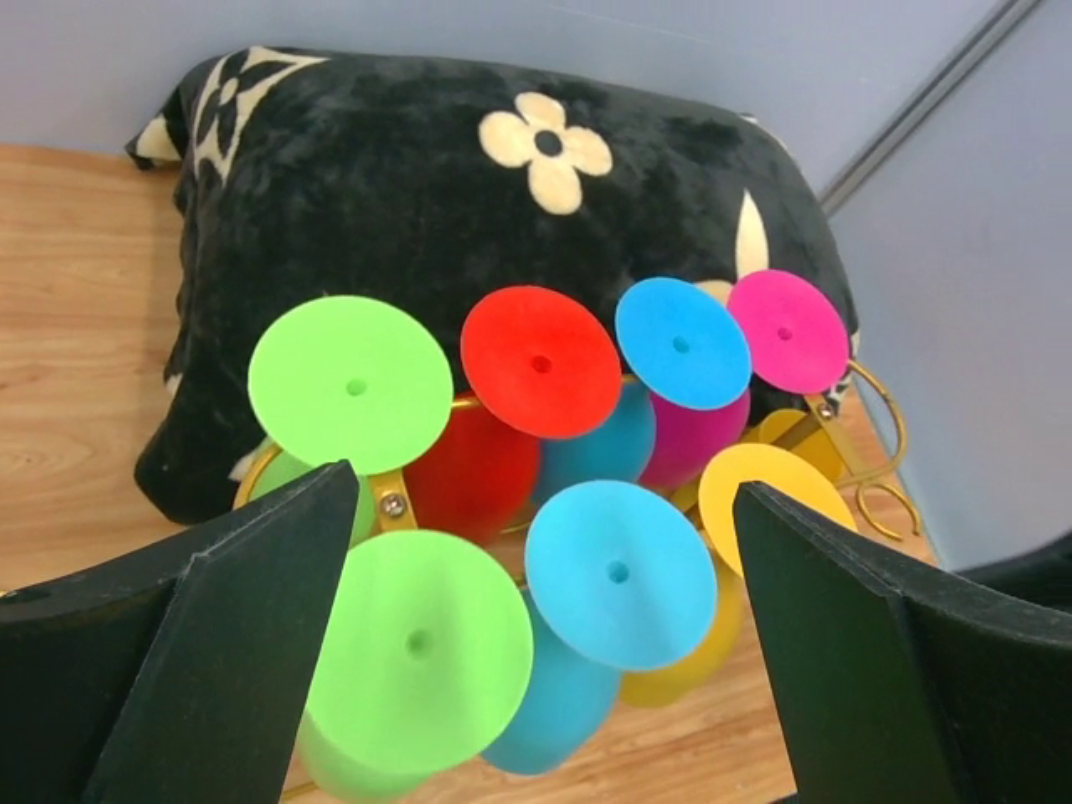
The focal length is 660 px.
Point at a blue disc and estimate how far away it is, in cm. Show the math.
Position in the image: (620, 570)
Edge pixels: (547, 502), (694, 649)
Span in pixels = sqrt((694 - 547)^2 + (649 - 502)^2) = 208 px
Real span: about 7.5 cm
Distance = focal length * real span / span in pixels = 660 * 7.5 / 208 = 23.8 cm
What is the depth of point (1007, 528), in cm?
79.3
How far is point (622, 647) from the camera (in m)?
0.225
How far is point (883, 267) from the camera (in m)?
0.919
